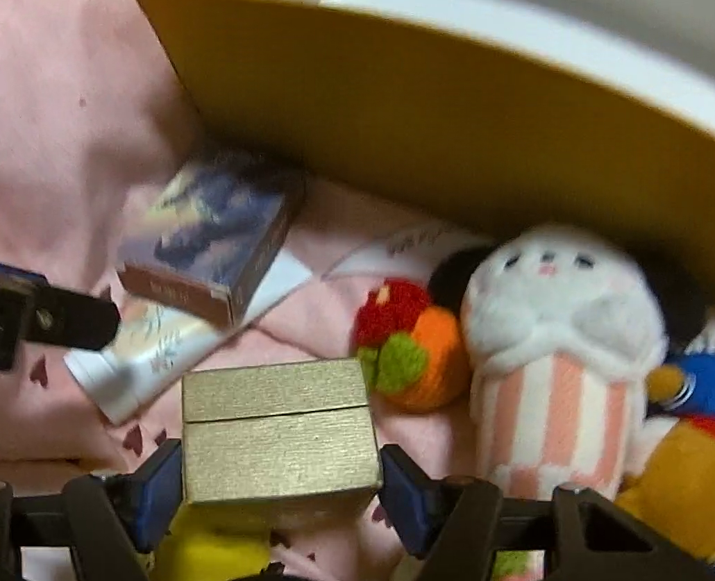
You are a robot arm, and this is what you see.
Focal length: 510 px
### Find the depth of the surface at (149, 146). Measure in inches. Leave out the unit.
9.3

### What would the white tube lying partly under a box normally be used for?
A tube like that is normally used to hold and squeeze out a cream or paste.

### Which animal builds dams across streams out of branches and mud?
The beaver

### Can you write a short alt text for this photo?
A gripper holds a gold box above pink fabric scattered with soft toys and other small items.

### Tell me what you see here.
My gripper is holding a small gold box over pink heart-patterned fabric, with a black-eared white plush, a red and orange fuzzy item, a small picture-covered box and a pale tube nearby.

